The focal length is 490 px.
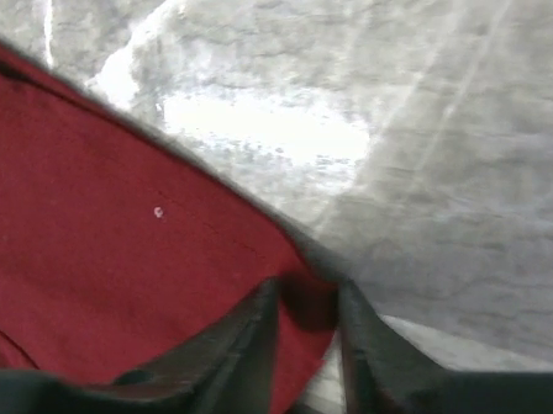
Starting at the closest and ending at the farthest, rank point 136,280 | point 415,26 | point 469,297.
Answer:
1. point 415,26
2. point 469,297
3. point 136,280

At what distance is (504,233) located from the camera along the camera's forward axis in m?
0.118

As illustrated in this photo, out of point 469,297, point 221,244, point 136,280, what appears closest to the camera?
point 469,297

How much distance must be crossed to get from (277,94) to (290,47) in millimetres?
13

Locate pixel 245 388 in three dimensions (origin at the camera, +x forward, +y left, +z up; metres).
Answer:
(0.094, 0.006, -0.035)

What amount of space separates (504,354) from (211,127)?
0.108m

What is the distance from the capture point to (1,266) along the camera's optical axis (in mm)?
224

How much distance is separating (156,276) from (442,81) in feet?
0.397

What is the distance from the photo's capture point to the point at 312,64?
0.122 m

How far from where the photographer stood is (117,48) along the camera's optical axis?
148 millimetres

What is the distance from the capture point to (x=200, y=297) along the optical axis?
6.87 inches

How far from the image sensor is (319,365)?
6.43 inches

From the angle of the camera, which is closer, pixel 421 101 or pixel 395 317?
pixel 421 101

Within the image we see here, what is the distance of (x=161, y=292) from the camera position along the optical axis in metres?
0.183

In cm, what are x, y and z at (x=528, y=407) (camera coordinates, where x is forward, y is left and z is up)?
(3.0, -1.7, -1.3)

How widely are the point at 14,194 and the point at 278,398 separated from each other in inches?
5.00

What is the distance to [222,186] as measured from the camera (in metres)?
0.151

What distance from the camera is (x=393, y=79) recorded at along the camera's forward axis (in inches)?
4.50

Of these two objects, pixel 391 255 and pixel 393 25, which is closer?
pixel 393 25

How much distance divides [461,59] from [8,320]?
0.228 m

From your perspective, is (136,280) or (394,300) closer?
(394,300)

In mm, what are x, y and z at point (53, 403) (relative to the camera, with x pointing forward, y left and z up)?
(37, 17, -15)

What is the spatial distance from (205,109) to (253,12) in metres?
0.031
